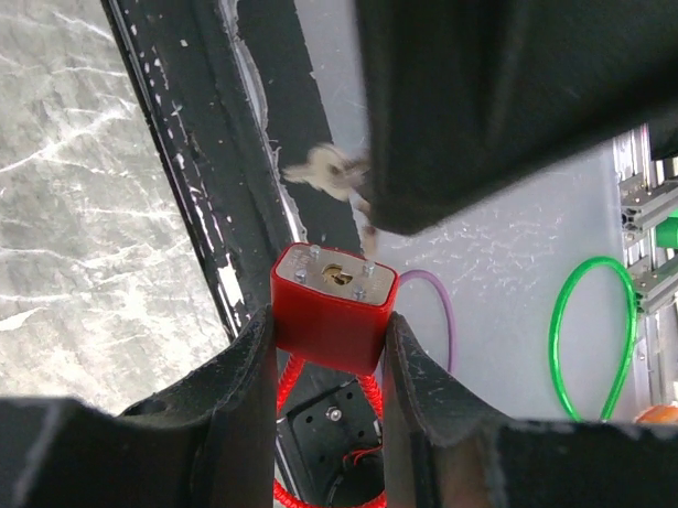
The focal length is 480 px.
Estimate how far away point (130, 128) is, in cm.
30.0
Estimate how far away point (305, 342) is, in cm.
13.5
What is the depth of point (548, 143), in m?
0.083
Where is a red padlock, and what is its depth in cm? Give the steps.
Location: (335, 289)
Opposite edges: (272, 293), (387, 322)
Size in pixels = sqrt((387 - 272)^2 + (322 - 293)^2) = 119 px
True size: about 3.2 cm
Depth = focal length * true size / size in pixels = 480 * 3.2 / 119 = 12.9 cm
